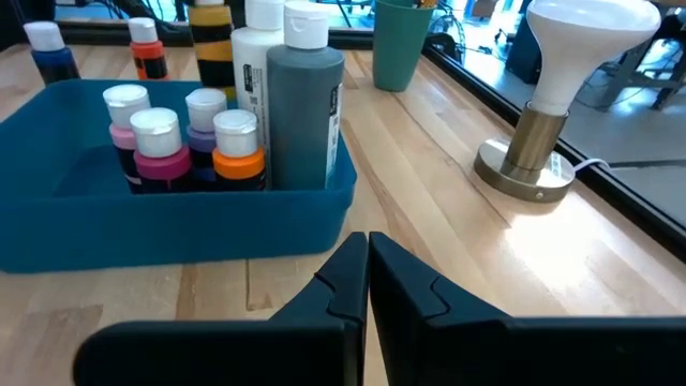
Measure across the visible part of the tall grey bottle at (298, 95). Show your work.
Actual span ≈ 4.5 cm
Opposite edges: (269, 95), (340, 95)
Apparent span = 340 − 269 = 71 px
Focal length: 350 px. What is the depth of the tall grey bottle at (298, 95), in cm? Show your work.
Distance = focal length × actual span / apparent span = 350 × 4.5 / 71 = 22.2 cm
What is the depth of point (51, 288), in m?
0.226
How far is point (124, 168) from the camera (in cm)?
25.3
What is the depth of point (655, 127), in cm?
290.7
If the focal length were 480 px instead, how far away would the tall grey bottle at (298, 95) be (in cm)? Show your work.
Distance = focal length × actual span / apparent span = 480 × 4.5 / 71 = 30.4 cm
